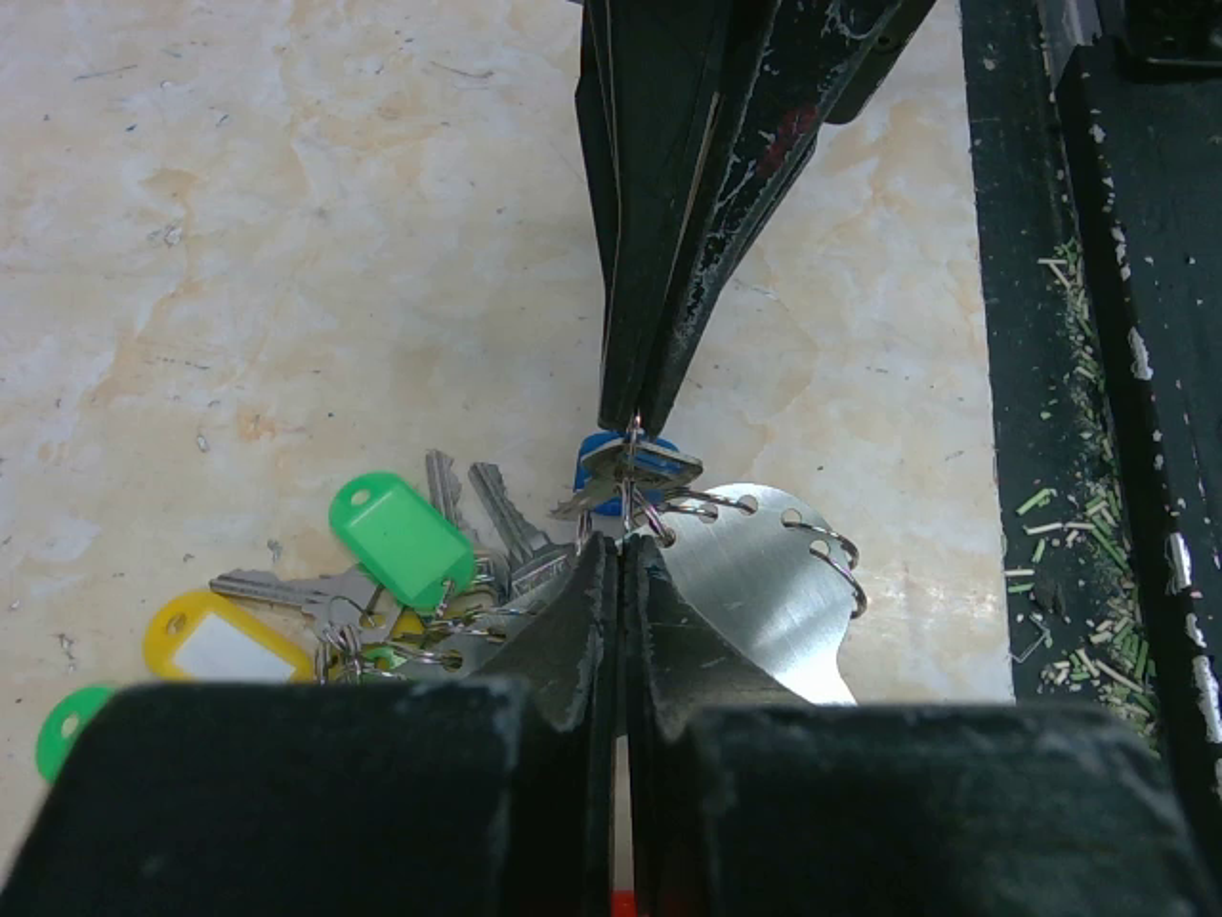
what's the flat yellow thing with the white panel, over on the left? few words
A plastic key tag
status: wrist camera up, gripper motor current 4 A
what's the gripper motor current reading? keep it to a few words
4 A
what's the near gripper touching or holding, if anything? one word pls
Plate
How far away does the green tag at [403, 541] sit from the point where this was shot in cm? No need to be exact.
Close to 19 centimeters.
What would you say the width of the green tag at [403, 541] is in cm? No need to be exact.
That'd be about 2 centimeters.
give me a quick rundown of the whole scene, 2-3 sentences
Two black grippers are working over a pale, marbled surface, one reaching in from the top and the other at the bottom of the view. Between them is a shiny metal plate with holes and rings around its edge, along with silver keys and green, yellow and blue tags. Small green and tan scraps are scattered on the dark area at the right.
